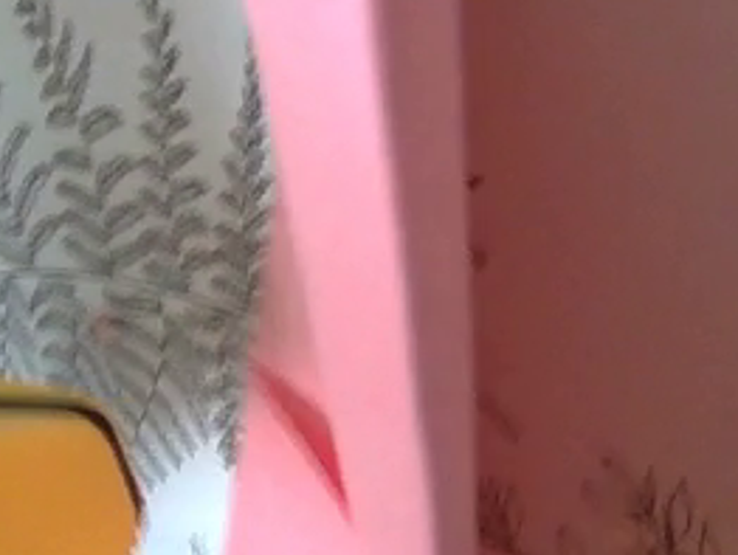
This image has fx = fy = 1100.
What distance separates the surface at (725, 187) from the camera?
8.4 cm
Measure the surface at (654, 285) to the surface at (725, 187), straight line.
1.0 cm
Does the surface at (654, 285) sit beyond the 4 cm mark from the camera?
Yes
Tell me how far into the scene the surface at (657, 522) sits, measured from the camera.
9.3 cm
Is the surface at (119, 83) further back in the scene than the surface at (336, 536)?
Yes
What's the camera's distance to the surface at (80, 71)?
15.8 cm
